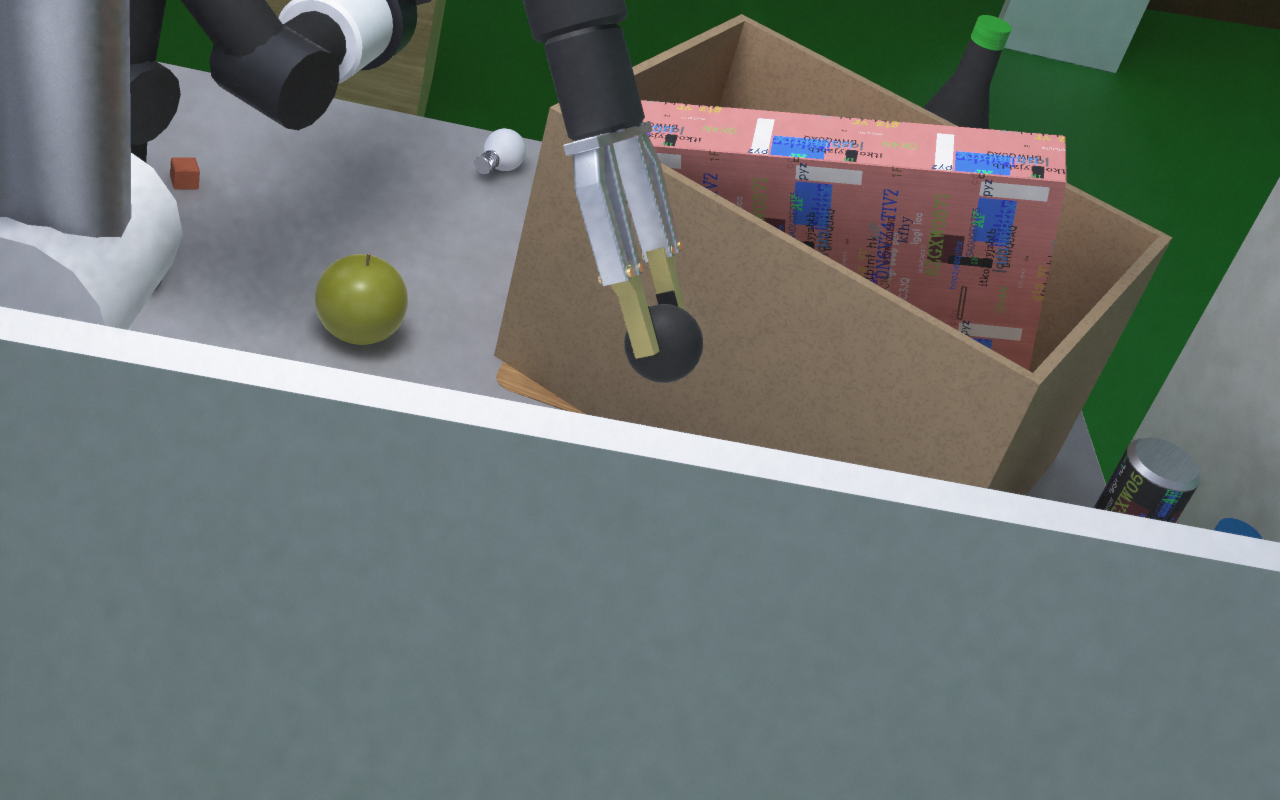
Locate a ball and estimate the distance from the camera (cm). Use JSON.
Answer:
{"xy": [672, 344], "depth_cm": 85.3}

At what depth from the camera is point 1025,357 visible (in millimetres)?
1152

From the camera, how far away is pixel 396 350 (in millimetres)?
1216

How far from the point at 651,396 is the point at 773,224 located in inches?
6.08

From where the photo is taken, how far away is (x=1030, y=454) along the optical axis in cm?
113.6

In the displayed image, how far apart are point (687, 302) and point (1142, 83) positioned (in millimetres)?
2955

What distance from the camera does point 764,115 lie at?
110.7 cm

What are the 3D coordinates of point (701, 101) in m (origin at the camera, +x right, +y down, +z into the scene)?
(0.049, -0.240, 1.294)

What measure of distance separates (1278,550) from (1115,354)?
216.0cm

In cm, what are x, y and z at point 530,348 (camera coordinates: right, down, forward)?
(-8.2, -3.9, 121.2)

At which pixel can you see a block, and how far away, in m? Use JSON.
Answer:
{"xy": [184, 173], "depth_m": 1.300}

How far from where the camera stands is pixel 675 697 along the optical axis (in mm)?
769

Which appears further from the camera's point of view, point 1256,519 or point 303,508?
point 1256,519

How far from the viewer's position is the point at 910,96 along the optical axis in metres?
3.41

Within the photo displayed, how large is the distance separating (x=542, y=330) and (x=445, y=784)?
0.46 meters

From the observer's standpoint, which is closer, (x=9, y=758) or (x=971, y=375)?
(x=9, y=758)

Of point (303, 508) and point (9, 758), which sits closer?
point (303, 508)

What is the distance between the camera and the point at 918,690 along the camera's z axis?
76.5 cm

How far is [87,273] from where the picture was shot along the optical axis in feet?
2.75
